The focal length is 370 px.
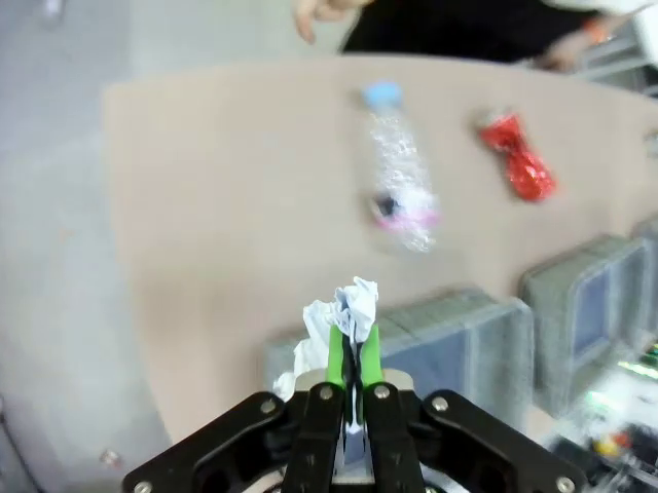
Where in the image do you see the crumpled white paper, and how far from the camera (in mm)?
(351,303), 147 mm

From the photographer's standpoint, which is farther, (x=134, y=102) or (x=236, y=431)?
(x=134, y=102)

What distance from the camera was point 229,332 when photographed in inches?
13.54

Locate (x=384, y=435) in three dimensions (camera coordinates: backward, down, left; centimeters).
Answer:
(-9.0, 4.8, -1.3)

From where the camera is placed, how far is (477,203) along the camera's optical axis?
42.3 cm

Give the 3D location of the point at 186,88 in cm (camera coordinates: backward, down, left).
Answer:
(-31.1, -15.4, 13.8)

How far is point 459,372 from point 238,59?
116.9cm

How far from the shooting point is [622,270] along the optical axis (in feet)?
1.722

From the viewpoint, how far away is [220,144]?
1.072ft

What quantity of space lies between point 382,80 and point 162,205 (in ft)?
0.847

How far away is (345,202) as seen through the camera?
37.0cm

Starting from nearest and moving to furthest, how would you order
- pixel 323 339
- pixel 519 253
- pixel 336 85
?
1. pixel 323 339
2. pixel 336 85
3. pixel 519 253

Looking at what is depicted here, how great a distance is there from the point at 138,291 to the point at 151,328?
37 mm

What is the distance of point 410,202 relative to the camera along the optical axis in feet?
1.102

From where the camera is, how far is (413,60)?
380mm

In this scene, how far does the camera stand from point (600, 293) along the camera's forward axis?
0.530m

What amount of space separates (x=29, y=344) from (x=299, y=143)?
1259mm

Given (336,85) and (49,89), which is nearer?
(336,85)
